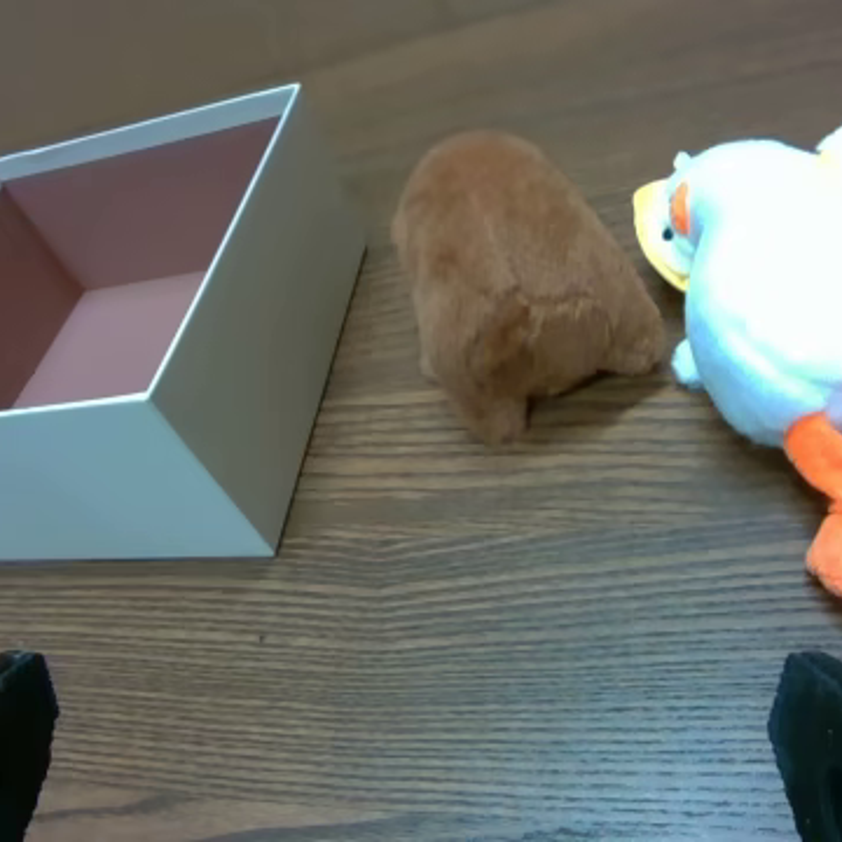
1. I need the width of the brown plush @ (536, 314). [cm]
The brown plush @ (536, 314): about 7.0 cm.
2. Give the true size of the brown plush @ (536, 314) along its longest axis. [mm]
My estimate is 101 mm.
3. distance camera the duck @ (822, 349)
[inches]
I'd say 8.2 in.
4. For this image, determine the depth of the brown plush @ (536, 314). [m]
0.245 m from the camera.
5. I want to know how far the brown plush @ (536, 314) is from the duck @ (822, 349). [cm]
roughly 8.2 cm
